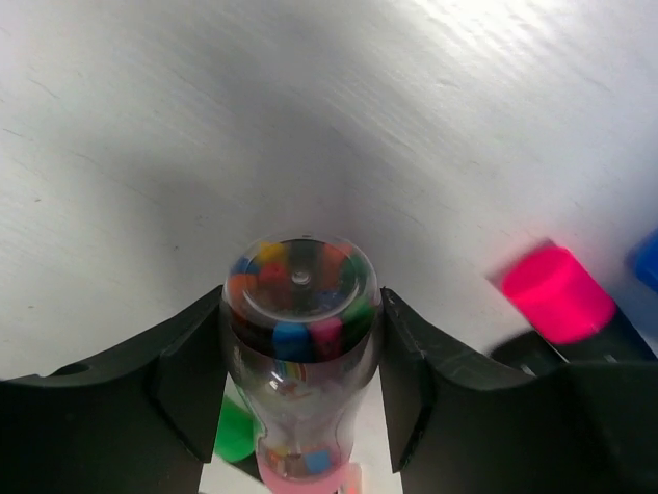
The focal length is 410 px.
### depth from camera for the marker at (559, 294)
About 0.139 m.

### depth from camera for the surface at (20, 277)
About 0.159 m.

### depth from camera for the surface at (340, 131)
About 0.126 m.

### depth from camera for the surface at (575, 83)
About 0.117 m.

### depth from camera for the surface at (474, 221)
About 0.142 m.

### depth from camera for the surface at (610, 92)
About 0.118 m.

